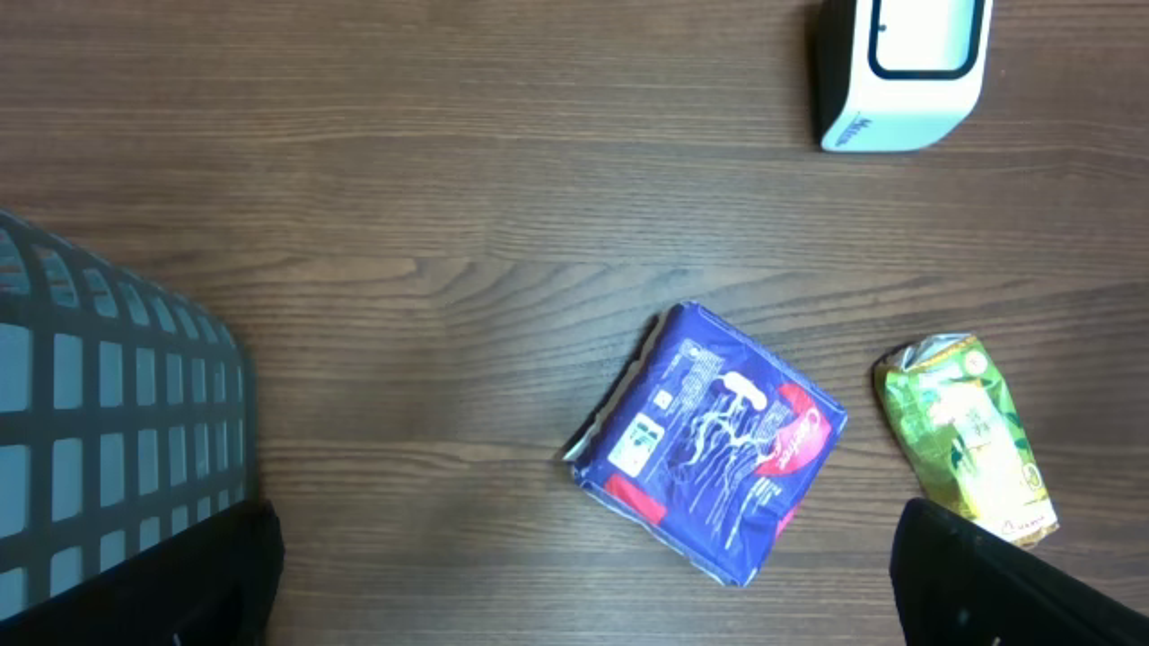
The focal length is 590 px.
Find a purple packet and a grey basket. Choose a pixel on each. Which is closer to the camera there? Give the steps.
Purple packet: at (701, 451), depth: about 33.7 cm
Grey basket: at (126, 375), depth: about 23.1 cm
Compare the depths: 23.1 < 33.7
Answer: grey basket
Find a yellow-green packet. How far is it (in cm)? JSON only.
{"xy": [939, 383], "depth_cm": 37.6}
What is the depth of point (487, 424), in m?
0.392
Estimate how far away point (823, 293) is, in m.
0.417
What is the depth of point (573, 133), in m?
0.419
